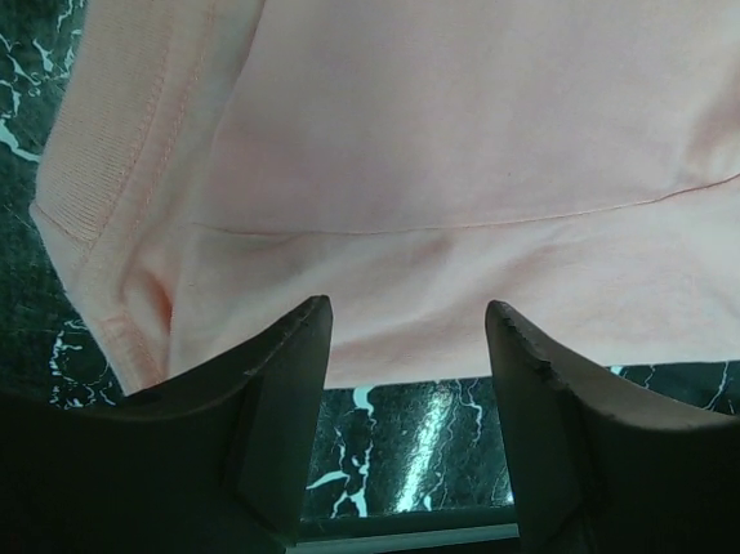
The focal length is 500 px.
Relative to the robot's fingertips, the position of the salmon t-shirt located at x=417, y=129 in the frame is higher.
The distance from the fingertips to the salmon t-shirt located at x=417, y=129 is 6.0 cm.
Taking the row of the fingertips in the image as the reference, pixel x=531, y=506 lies below it.
